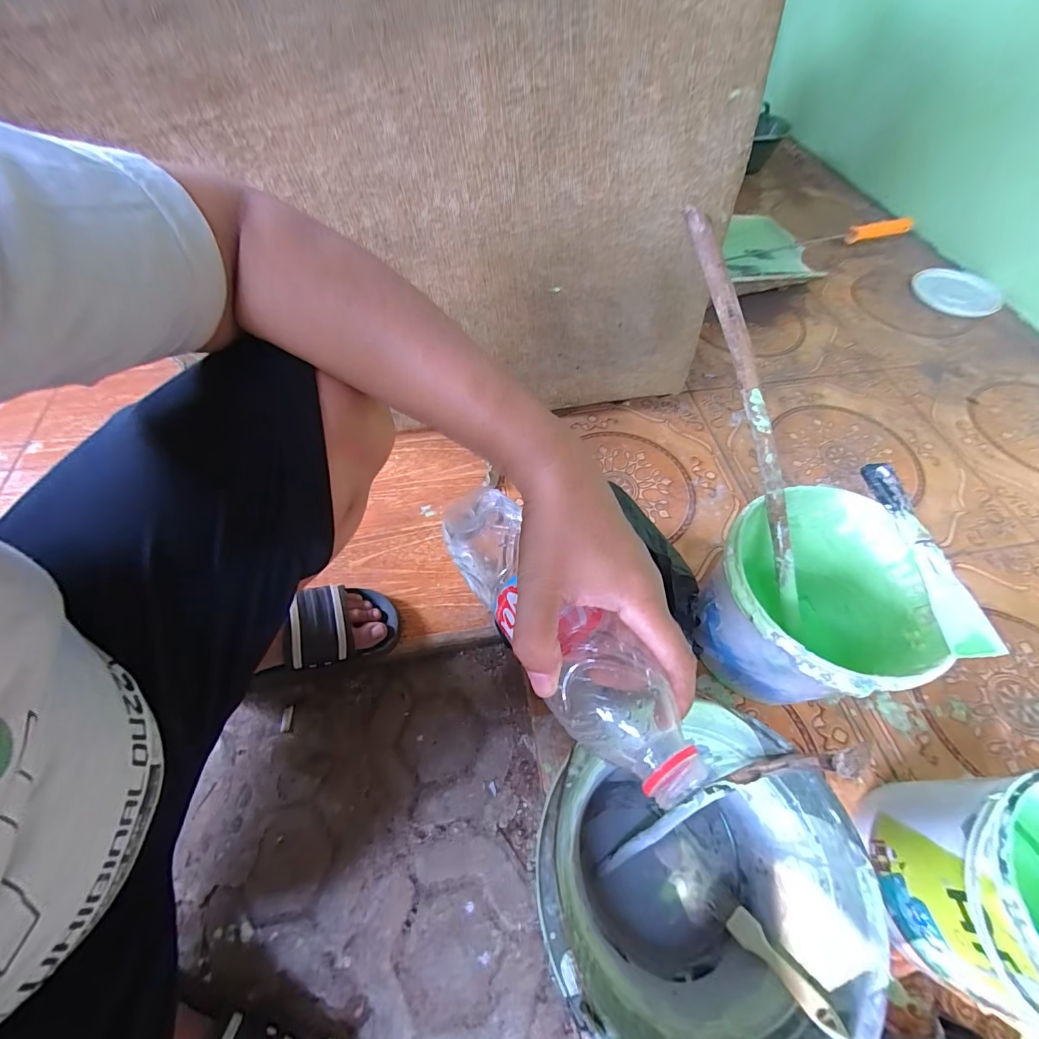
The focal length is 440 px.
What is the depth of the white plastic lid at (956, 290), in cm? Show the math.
Opposite edges: (910, 283), (1003, 303)
True span: about 21.8 cm
Apparent span = sqrt((1003 - 910)^2 + (303 - 283)^2) = 95 px
Depth = focal length * true span / apparent span = 440 * 21.8 / 95 = 101.0 cm
